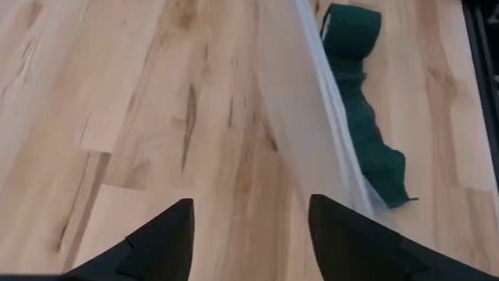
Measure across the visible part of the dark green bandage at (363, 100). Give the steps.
Real span ≈ 19.6 cm
Endpoints: (347, 5), (381, 199)
Apparent span = √((381 - 347)² + (199 - 5)²) = 197 px
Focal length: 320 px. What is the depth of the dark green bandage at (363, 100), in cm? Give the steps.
Depth = focal length × real span / apparent span = 320 × 19.6 / 197 = 31.8 cm
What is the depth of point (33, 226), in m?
0.28
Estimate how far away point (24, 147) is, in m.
0.30
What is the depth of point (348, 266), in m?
0.08
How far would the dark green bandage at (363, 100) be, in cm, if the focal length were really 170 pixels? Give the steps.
Depth = focal length × real span / apparent span = 170 × 19.6 / 197 = 16.9 cm
